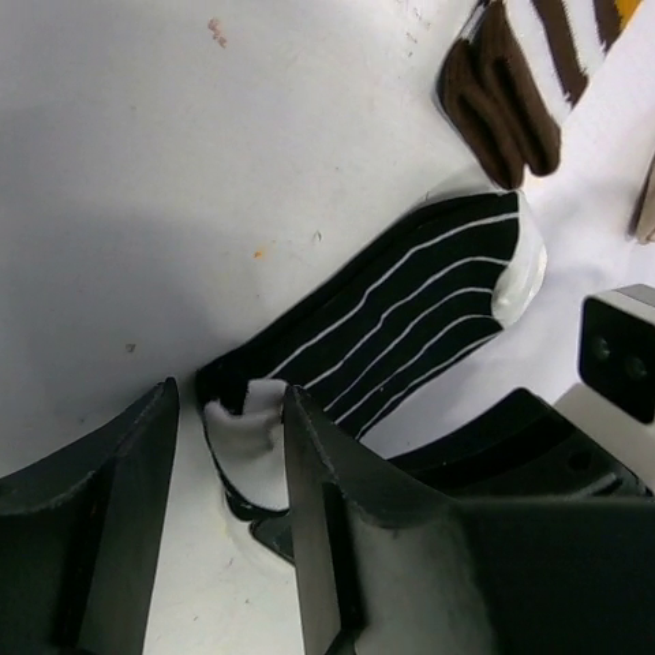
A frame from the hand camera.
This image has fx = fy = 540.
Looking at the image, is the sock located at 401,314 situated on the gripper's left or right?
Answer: right
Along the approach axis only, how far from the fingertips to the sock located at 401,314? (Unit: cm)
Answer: approx. 4.6 centimetres
